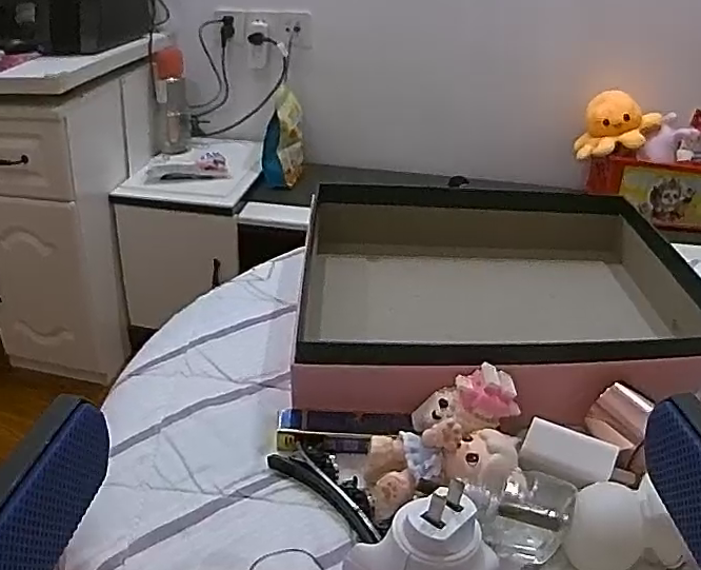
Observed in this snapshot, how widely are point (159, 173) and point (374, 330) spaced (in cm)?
113.3

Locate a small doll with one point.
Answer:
[454, 435]

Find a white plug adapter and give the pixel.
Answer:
(423,555)

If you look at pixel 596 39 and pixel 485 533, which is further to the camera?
pixel 596 39

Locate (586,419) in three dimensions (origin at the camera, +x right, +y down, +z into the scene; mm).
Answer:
(133, 79, 348)

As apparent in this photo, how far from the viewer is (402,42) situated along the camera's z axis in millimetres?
1491

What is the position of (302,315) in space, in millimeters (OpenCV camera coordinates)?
(-28, 18, 377)

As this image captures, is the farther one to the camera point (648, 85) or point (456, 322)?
point (648, 85)

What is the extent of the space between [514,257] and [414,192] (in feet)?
0.342

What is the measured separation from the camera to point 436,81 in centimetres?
152.4

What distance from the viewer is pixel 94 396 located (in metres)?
1.408

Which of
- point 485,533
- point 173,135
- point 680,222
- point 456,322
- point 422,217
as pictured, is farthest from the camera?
point 173,135

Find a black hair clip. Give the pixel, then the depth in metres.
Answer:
(328, 484), 0.317 metres

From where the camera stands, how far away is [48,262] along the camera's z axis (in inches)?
51.33

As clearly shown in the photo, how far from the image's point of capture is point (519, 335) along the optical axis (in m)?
0.445

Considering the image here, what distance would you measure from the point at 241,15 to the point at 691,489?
5.277 ft

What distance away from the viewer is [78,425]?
0.100 metres

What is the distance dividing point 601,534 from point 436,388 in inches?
4.89

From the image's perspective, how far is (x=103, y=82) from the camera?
126.8 centimetres

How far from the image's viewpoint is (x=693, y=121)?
1.439m
